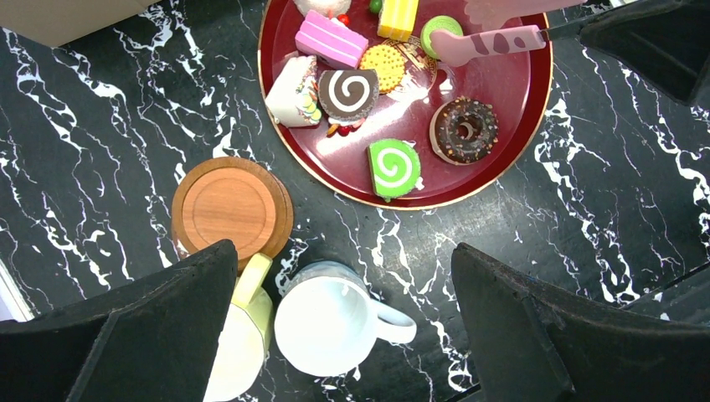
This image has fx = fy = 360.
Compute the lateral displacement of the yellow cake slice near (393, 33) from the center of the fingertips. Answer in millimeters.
Right: 48 millimeters

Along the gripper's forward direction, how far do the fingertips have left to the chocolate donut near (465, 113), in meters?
Roughly 0.218 meters

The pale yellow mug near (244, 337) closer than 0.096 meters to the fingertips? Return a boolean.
False

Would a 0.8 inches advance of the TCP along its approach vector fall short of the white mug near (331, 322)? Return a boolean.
True

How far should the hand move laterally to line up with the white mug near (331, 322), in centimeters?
Left: 1.2 centimeters

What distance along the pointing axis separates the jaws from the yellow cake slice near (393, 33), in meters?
Roughly 0.287 meters

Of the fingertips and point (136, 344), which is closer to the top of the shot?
The fingertips

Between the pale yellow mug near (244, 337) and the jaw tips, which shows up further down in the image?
The pale yellow mug near (244, 337)

